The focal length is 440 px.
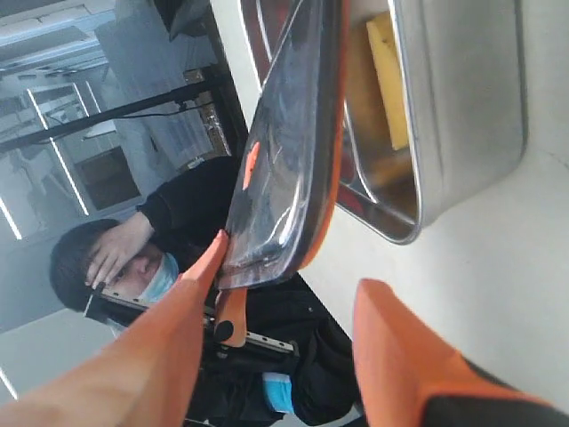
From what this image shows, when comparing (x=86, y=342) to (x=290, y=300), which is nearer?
(x=290, y=300)

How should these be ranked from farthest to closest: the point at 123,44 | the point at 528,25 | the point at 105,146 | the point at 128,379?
1. the point at 105,146
2. the point at 123,44
3. the point at 528,25
4. the point at 128,379

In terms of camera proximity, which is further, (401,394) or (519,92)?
(519,92)

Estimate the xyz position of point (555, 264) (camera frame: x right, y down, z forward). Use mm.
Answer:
(124, 32, 202)

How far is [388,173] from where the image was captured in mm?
250

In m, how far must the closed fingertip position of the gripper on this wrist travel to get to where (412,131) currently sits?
0.08

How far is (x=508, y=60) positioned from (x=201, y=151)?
1798 mm

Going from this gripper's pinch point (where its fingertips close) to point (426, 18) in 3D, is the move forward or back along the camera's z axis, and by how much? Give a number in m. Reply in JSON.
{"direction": "forward", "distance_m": 0.035}

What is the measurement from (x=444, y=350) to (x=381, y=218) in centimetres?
14.4

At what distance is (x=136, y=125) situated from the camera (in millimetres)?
1878

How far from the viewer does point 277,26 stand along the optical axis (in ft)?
1.11

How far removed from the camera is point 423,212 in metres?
0.17

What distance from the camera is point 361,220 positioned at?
9.16 inches

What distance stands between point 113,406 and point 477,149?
166 millimetres

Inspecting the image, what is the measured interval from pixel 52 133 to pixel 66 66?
7.998 feet

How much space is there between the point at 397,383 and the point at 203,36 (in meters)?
2.05

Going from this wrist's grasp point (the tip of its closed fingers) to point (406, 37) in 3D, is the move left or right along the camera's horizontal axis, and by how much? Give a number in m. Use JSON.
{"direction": "right", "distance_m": 0.043}

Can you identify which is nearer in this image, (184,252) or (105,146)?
(184,252)

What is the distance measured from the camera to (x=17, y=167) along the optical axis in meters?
2.62

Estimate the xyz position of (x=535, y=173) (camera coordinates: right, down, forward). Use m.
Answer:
(0.111, -0.009, 0.194)

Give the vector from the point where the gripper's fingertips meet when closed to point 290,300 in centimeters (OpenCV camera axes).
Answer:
(1.5, 18.9, 80.2)

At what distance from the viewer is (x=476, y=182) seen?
0.19m

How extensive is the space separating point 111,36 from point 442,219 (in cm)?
189.8

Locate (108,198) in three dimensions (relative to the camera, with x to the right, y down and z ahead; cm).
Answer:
(-99.4, 2.0, 249.9)

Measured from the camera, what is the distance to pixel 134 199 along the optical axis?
2.52 m

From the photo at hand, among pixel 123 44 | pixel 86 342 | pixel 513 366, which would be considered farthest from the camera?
pixel 123 44

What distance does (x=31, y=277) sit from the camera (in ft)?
5.96
